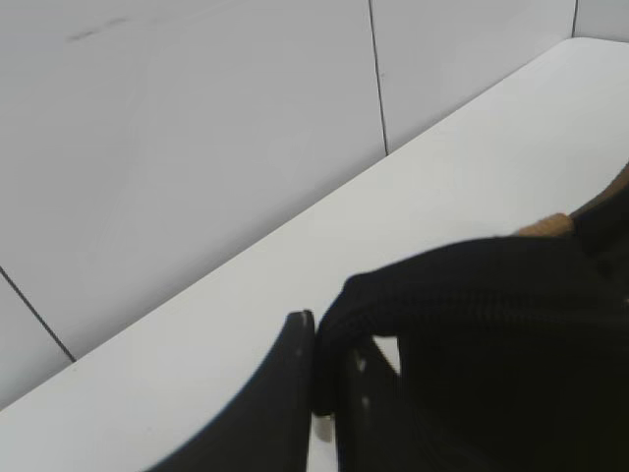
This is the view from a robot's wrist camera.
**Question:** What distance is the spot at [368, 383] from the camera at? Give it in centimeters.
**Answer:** 8.4

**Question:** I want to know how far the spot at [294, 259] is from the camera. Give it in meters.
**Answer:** 0.446

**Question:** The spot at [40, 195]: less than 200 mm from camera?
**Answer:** Nope

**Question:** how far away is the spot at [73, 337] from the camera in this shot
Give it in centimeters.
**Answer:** 40.6

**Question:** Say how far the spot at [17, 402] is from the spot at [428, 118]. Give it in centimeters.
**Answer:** 50.3

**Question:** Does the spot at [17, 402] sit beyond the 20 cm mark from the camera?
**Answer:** Yep

